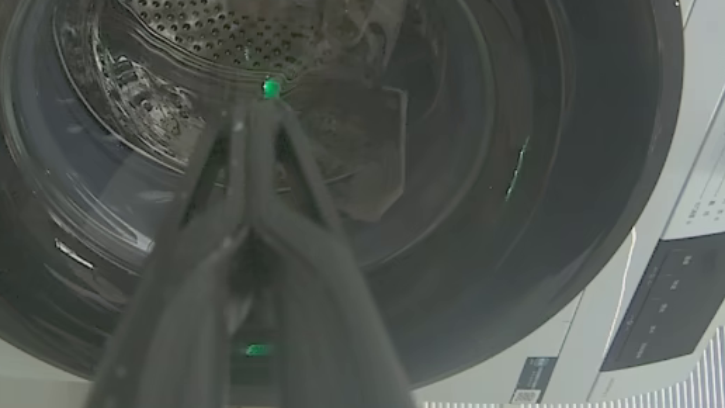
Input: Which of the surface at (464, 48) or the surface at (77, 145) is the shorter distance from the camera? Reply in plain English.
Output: Between the surface at (77, 145) and the surface at (464, 48), the nearer to the camera turns out to be the surface at (464, 48).
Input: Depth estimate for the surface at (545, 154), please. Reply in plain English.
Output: The surface at (545, 154) lies at roughly 43.9 cm from the camera.
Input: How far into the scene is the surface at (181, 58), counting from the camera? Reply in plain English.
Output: In this image, the depth of the surface at (181, 58) is roughly 46.4 cm.
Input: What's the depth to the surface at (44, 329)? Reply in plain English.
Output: The depth of the surface at (44, 329) is 50.5 cm.
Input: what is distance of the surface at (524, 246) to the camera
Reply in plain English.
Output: From the lens, the surface at (524, 246) is about 47.8 cm away.
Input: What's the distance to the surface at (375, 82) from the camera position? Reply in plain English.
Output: The surface at (375, 82) appears at a camera distance of 46.5 cm.
